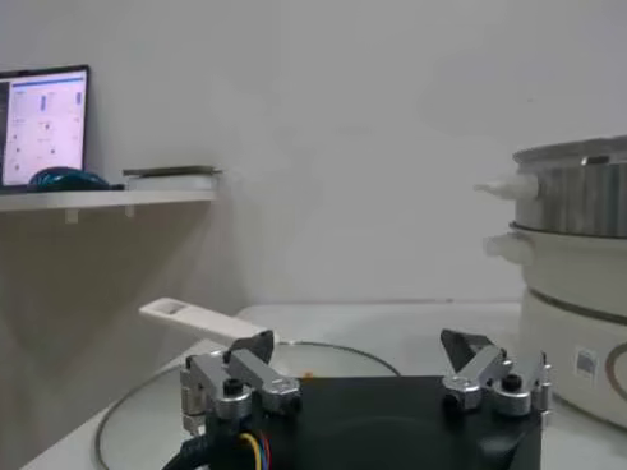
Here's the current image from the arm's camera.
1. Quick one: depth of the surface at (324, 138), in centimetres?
75.6 cm
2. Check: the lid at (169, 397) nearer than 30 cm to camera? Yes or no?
no
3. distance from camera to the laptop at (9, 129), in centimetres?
96.1 cm
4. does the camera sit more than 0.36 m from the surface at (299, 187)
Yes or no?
yes
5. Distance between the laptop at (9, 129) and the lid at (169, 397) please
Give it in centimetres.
83.4 cm
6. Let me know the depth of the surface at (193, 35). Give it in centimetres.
80.9 cm
